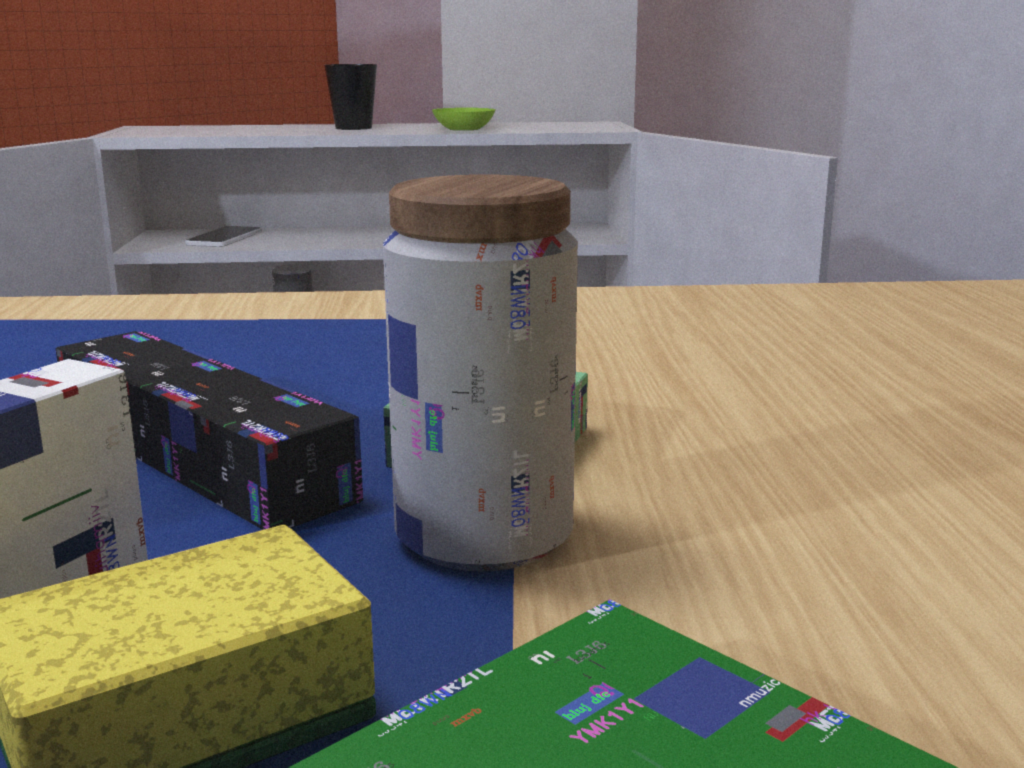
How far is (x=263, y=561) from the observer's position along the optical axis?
317 mm

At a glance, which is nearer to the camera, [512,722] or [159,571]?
[512,722]

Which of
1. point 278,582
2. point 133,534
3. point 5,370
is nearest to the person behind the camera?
point 278,582

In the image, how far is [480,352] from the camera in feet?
1.18

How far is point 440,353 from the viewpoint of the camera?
14.26 inches

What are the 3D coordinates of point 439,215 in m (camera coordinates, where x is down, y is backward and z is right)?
(-0.055, -0.350, -0.024)

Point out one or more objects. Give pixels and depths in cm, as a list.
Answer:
- box [232,432]: 42.3 cm

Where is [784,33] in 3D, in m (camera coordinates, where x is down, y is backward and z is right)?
(-0.947, -2.896, 0.736)

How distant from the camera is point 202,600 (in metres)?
0.30

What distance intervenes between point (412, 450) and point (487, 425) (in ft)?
0.10

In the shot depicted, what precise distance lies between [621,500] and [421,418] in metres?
0.12

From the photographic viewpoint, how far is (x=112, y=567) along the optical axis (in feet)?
1.18

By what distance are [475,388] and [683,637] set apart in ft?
0.36

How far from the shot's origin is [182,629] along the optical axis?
281mm

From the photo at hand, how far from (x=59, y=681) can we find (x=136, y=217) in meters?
1.68

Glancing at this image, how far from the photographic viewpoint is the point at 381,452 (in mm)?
503

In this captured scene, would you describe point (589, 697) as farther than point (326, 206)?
No

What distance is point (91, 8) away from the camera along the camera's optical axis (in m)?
3.30
